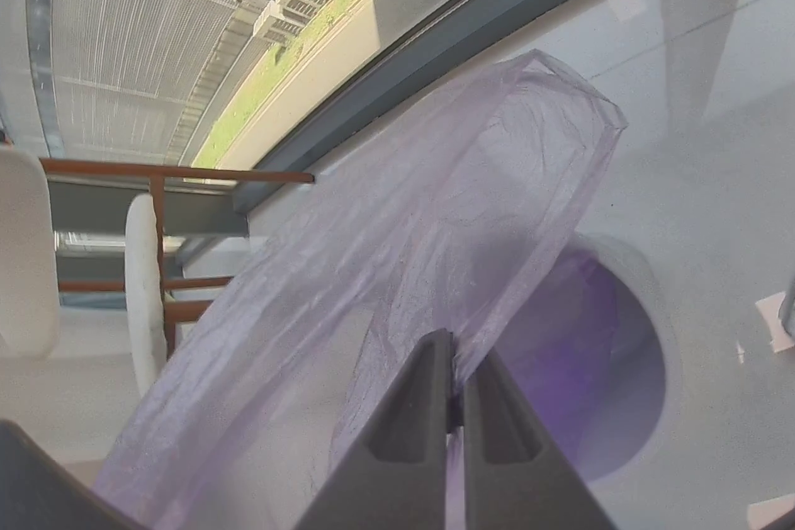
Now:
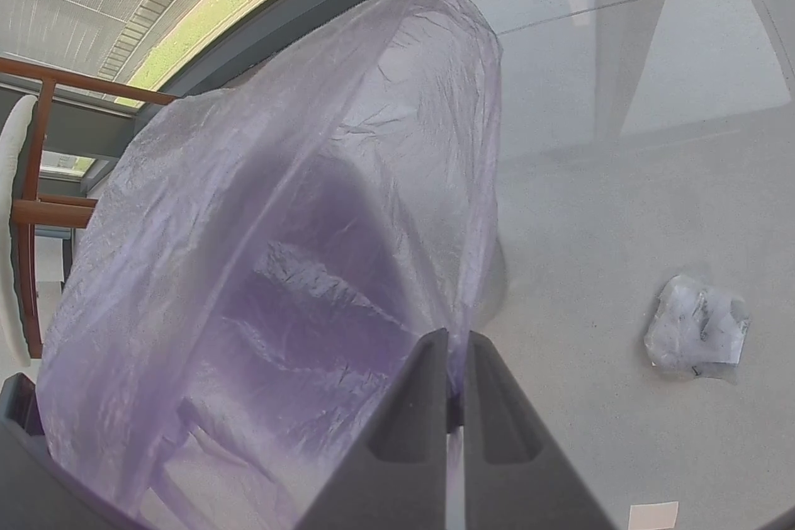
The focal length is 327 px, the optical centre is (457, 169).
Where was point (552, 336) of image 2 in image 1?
[706, 341]
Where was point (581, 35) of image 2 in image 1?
[679, 61]
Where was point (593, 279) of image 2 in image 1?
[735, 282]
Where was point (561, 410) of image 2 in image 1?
[719, 407]
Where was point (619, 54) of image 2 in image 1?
[717, 73]
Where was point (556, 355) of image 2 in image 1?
[710, 358]
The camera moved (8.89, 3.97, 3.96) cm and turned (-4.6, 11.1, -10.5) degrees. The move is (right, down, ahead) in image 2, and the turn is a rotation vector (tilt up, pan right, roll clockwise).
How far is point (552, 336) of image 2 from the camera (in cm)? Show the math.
Match in image 1: (706, 341)
Lens distortion: too large to triangulate
Depth by eye ~ 34.0 cm
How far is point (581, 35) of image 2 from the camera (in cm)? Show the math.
Match in image 1: (679, 61)
Lens distortion: too large to triangulate
Depth by eye ~ 36.9 cm
